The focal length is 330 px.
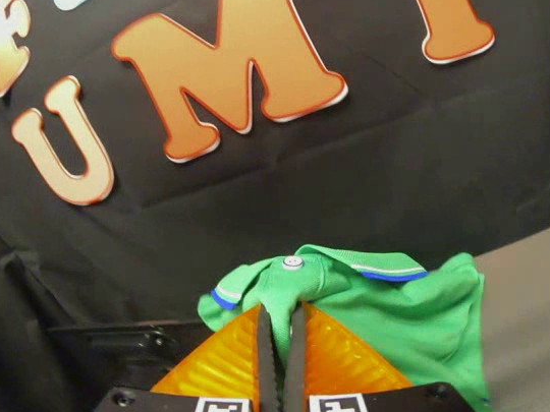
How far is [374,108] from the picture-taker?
0.504 m

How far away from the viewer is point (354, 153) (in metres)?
0.550

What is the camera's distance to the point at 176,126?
56.0cm

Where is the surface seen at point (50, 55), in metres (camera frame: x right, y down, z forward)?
(-0.492, -0.350, 0.506)

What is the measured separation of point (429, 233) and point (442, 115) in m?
0.270

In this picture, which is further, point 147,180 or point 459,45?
point 147,180

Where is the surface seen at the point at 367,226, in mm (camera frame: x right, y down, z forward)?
(177, 48, 617)

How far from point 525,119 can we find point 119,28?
0.792 meters

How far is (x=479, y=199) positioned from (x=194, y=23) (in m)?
0.652

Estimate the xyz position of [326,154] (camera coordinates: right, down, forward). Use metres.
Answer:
(0.089, -0.102, 0.557)

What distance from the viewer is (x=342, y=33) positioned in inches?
17.45

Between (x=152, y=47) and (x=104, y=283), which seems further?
(x=104, y=283)

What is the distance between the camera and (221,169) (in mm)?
594

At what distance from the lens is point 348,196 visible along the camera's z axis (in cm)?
59.1

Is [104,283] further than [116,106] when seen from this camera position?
Yes

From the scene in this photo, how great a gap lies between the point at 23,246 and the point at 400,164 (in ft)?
3.460

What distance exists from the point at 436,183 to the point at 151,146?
545 mm

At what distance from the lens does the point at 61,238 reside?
0.770 metres

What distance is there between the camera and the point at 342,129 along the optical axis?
53.1 centimetres

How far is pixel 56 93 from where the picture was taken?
0.549m

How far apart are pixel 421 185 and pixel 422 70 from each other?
9.39 inches
